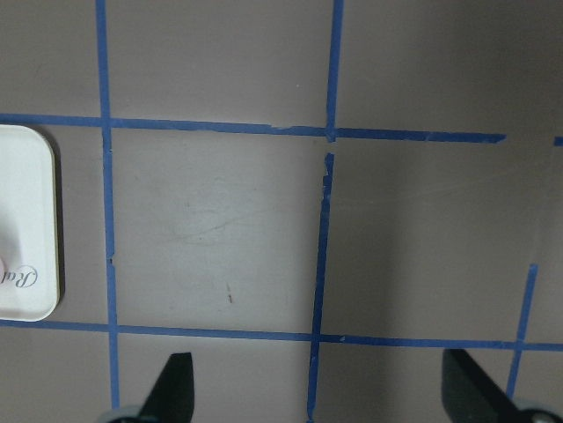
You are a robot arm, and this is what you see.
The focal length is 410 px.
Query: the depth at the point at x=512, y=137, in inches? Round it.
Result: 17 in
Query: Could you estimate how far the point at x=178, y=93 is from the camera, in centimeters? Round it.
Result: 43 cm
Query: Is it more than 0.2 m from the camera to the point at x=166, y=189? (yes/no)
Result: yes
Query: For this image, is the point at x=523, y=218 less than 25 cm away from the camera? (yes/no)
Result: no
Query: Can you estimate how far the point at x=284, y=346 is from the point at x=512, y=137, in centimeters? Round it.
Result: 34 cm
